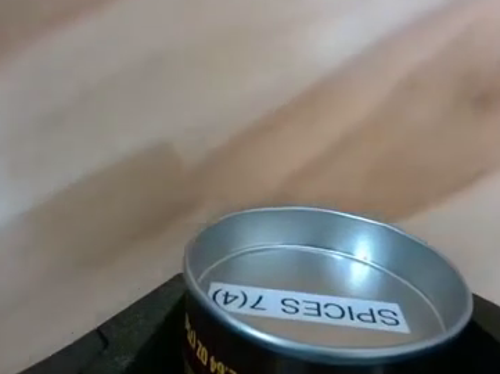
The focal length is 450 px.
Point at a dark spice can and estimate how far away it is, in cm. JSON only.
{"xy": [328, 304], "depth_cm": 8.3}
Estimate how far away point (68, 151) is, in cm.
9.2
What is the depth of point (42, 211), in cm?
9.7
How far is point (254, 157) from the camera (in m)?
0.094
